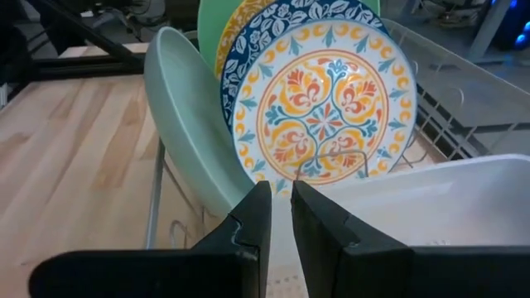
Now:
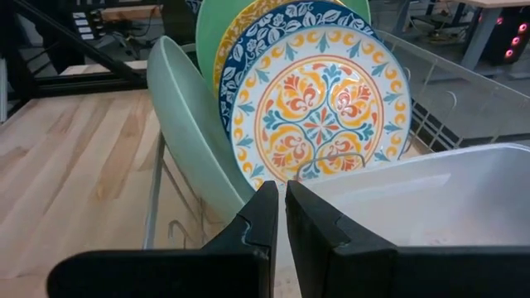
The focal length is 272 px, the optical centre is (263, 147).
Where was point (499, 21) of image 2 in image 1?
[513, 5]
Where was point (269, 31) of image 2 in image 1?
[274, 23]
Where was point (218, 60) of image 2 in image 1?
[220, 49]
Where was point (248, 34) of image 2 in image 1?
[251, 25]
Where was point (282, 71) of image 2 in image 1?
[286, 66]
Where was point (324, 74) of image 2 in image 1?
[329, 69]
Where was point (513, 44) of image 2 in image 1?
[526, 29]
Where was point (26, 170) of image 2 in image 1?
[28, 157]
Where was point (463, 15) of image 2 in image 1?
out of view
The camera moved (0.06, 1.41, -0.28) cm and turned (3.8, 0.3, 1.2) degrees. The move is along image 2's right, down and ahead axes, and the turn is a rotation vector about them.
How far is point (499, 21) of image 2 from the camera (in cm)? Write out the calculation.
In image 1: (513, 5)
Lens distortion: small
Corrected for the turn = (513, 5) rotated by (-3.8, -0.3, -1.2) degrees = (500, 23)
Shift in y = 23 - 21 = 2 px, too small to triangulate
Depth ≈ 238.1 cm
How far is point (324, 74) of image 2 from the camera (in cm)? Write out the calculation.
In image 1: (329, 69)
Lens distortion: small
Corrected for the turn = (329, 69) rotated by (-3.8, -0.3, -1.2) degrees = (325, 87)
Shift in y = 87 - 74 = 13 px
Pixels from centre = 87 - 147 = -60 px
Depth = (focal length · move down - pixels from centre · move ahead) / shift = (272 · 1.41 - (-60) · (-0.28)) / 13 = (383.52 - 16.8) / 13 = 366.72 / 13 = 28.2 cm
